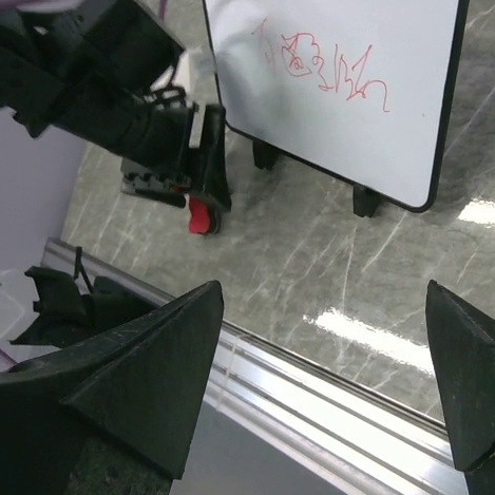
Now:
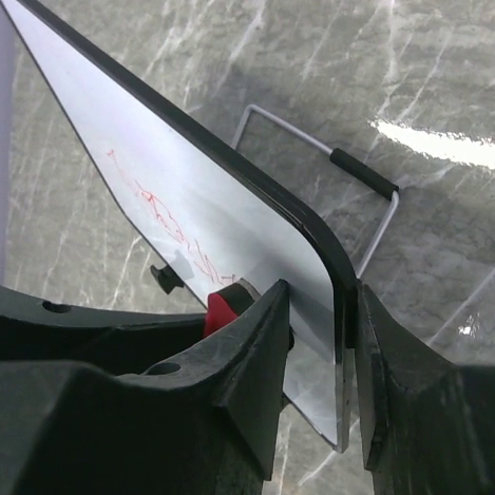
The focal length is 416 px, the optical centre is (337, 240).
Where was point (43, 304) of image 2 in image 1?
moved
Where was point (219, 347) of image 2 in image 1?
on the gripper
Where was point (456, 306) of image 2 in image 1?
[484, 98]
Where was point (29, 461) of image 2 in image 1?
on the gripper
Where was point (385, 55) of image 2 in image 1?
out of view
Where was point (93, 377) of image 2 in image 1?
on the gripper
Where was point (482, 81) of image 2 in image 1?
out of view
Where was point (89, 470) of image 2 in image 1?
on the gripper
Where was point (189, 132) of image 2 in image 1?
out of view
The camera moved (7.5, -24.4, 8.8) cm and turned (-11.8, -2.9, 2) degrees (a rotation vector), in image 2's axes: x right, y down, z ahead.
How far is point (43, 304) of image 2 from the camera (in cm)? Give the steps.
Same point in image 1: it moved, so can't triangulate
Estimated depth ~ 14.9 cm
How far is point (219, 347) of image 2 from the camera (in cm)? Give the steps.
Same point in image 1: it moves with the camera, so can't triangulate
Estimated depth ~ 8.6 cm
